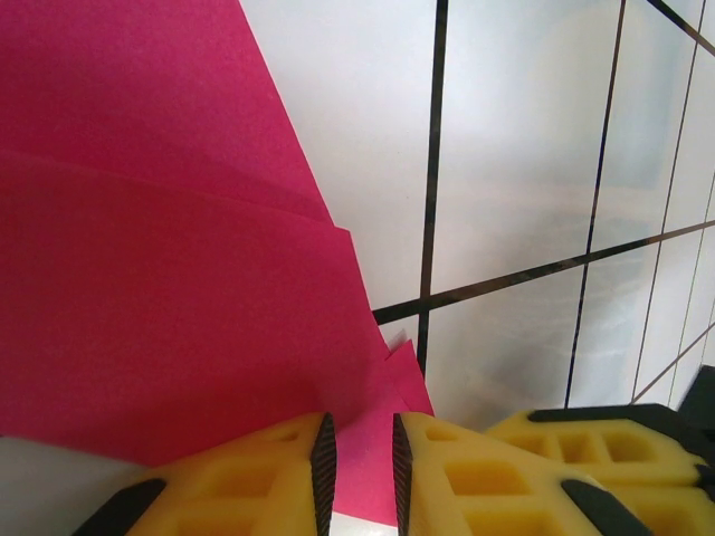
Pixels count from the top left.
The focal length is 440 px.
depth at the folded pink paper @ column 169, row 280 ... 65 mm
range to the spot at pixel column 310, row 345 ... 85 mm
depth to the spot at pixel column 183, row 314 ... 68 mm
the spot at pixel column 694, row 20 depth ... 209 mm
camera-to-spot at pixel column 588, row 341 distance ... 194 mm
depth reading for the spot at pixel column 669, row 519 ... 94 mm
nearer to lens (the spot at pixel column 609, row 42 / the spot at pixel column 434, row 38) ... the spot at pixel column 434, row 38
